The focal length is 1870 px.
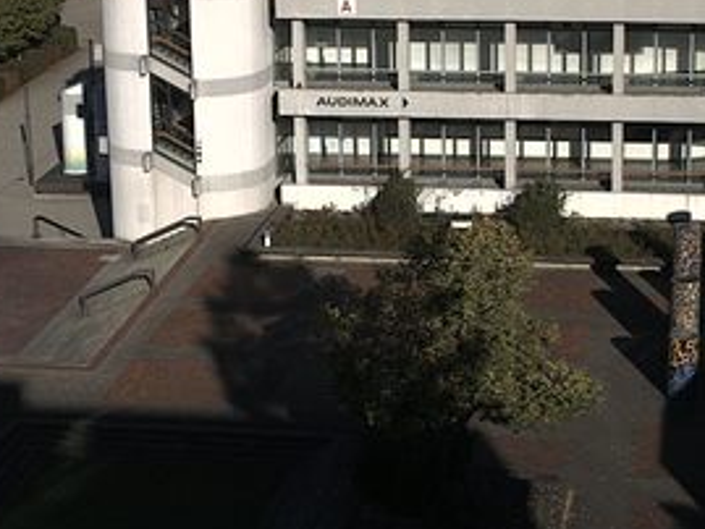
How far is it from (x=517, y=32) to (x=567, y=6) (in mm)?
1213

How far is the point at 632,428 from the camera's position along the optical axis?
85.8 ft

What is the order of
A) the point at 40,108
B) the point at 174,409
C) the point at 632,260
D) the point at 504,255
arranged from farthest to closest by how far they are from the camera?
the point at 40,108 → the point at 632,260 → the point at 174,409 → the point at 504,255

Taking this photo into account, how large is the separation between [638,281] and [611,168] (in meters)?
4.07

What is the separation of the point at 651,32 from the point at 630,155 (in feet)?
8.06

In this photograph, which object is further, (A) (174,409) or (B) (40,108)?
(B) (40,108)

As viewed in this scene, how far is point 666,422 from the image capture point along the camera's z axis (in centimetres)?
2631

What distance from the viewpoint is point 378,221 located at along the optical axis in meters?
34.9

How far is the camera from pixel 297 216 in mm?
35868

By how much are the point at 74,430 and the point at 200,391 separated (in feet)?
7.22

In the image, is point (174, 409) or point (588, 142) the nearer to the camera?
point (174, 409)

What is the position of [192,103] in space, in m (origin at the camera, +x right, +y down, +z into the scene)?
(-3.05, -3.07, 35.59)

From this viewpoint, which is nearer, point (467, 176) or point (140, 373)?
point (140, 373)

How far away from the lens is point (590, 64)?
118 ft

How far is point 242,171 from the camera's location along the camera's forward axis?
36081 mm

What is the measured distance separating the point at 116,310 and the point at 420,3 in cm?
876

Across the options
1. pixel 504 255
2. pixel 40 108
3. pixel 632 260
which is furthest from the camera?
pixel 40 108

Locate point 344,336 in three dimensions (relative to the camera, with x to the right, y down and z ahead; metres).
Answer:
(-0.10, 0.88, 22.99)

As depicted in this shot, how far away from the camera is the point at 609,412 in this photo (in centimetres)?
2677

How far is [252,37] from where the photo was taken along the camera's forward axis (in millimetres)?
35559

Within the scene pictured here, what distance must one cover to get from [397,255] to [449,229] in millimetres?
10282

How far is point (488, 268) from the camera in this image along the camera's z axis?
74.8ft

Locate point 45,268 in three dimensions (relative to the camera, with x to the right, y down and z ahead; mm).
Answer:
(-5622, 78, 34206)
